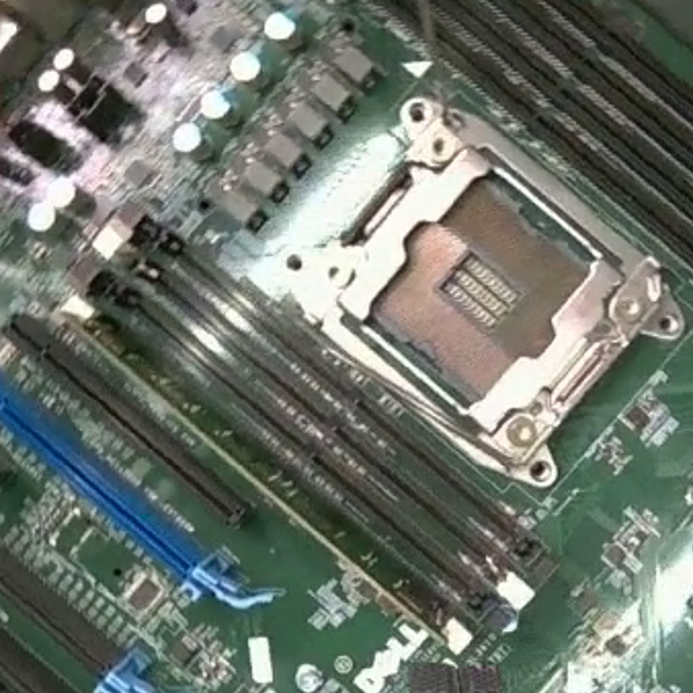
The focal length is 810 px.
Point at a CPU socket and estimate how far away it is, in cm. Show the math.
Position in the image: (476, 290)
Edges: (371, 202), (594, 382)
Size in pixels = sqrt((594 - 371)**2 + (382 - 202)**2) = 287 px
Actual size ~ 8.3 cm
Distance from the camera = focal length * actual size / size in pixels = 810 * 8.3 / 287 = 23.4 cm
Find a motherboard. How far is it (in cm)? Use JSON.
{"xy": [331, 345], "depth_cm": 23.9}
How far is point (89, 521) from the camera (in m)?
0.247
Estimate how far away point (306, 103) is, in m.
0.231
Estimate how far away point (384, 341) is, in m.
0.233
